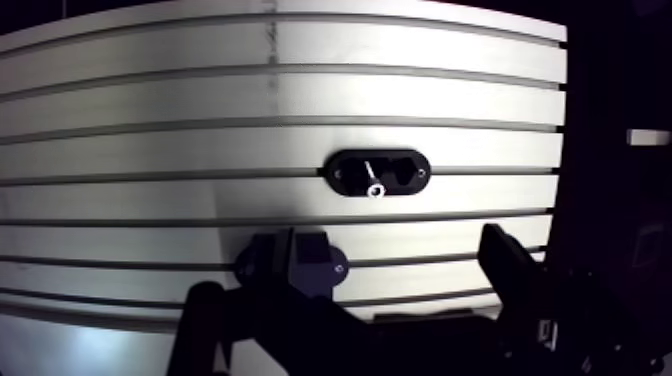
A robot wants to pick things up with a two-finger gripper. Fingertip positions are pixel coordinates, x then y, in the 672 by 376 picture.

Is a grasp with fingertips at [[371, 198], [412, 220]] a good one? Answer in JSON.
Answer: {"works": false, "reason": "finger_hits_object"}

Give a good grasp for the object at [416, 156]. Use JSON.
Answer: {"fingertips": [[369, 144], [400, 205]]}

